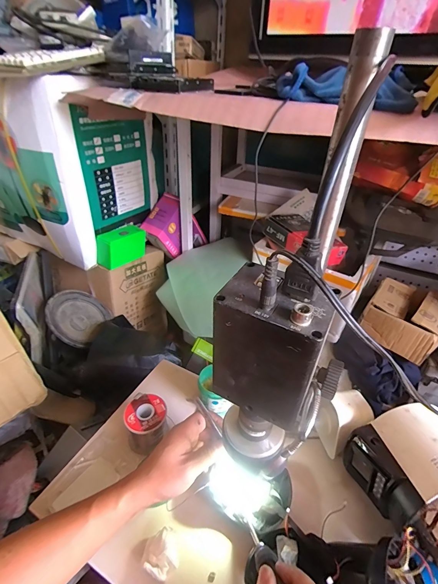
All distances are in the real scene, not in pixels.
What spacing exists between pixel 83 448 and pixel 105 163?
2.317 feet

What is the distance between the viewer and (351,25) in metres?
0.793

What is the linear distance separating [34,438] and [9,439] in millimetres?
60

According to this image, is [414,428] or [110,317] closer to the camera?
[414,428]

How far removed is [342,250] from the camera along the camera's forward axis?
848mm

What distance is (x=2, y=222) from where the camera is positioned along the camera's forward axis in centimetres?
104.2

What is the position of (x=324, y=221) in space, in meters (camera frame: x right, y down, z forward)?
(0.098, -0.065, 0.277)

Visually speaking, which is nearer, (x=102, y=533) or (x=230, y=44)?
(x=102, y=533)

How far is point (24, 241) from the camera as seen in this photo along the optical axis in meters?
1.048

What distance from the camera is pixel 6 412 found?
0.642 meters

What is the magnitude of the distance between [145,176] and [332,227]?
2.667 ft

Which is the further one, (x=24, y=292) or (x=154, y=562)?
(x=24, y=292)

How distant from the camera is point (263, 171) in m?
1.090

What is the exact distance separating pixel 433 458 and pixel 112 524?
37.1 cm

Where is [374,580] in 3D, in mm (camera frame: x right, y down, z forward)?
(142, 264, 273)

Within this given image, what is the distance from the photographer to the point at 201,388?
19.17 inches

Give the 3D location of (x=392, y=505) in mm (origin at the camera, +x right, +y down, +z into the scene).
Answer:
(200, 246, 343)

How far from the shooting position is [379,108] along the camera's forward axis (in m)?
0.456

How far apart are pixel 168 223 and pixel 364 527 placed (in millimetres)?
900

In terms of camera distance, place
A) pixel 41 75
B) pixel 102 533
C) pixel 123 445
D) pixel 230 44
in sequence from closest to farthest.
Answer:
pixel 102 533, pixel 123 445, pixel 41 75, pixel 230 44

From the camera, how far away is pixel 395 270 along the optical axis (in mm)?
1247

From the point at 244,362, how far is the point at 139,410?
1.067 ft

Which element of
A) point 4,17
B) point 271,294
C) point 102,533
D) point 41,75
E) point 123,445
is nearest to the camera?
point 271,294
